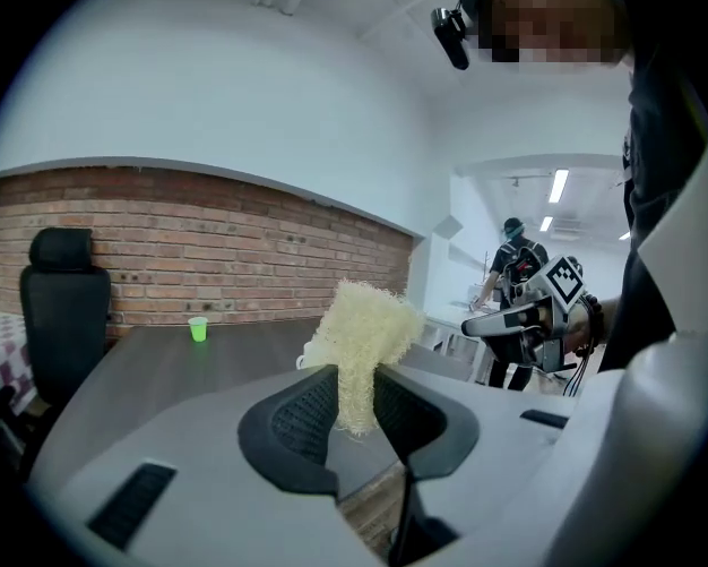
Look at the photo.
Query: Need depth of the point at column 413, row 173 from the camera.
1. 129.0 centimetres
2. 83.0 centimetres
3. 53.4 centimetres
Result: 1
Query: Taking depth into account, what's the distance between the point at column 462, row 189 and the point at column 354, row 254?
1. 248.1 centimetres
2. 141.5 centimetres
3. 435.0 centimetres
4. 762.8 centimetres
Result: 2
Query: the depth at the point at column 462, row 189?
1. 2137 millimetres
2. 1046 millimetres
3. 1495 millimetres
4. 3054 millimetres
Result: 3
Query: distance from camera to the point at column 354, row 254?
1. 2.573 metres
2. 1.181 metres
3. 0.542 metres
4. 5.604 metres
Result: 2
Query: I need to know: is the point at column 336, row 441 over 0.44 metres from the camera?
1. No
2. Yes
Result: 1
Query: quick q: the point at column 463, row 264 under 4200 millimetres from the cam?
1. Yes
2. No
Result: 1
